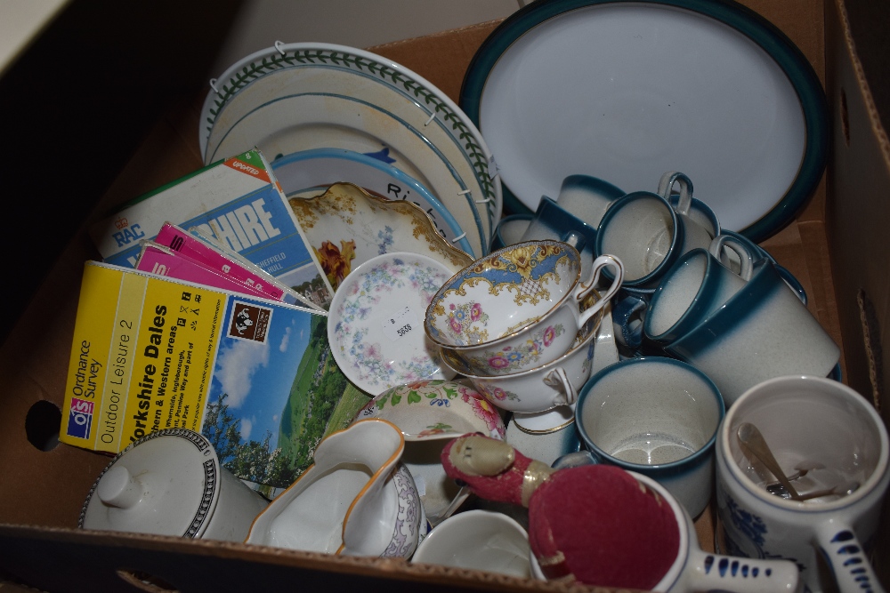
[INFO] 3D dist the floral teacup near column 516, row 306 to the small white dish near column 368, row 179: 14.5 cm
[INFO] the white ceramic bowl near column 386, row 322 width (real): 10.7 cm
[INFO] the floral teacup near column 516, row 306 observed depth: 65.5 cm
[INFO] the green map booklet near column 204, row 373 measured length: 20.9 cm
[INFO] longest extent of the floral teacup near column 516, row 306: 14.0 cm
[INFO] the floral teacup near column 516, row 306 aperture needed: 8.2 cm
[INFO] estimated 3D distance, the white ceramic bowl near column 386, row 322 to the white plate with green leaf border near column 375, row 95: 16.5 cm
[INFO] bigger of the white plate with green leaf border near column 375, row 95 and the small white dish near column 368, row 179: the white plate with green leaf border
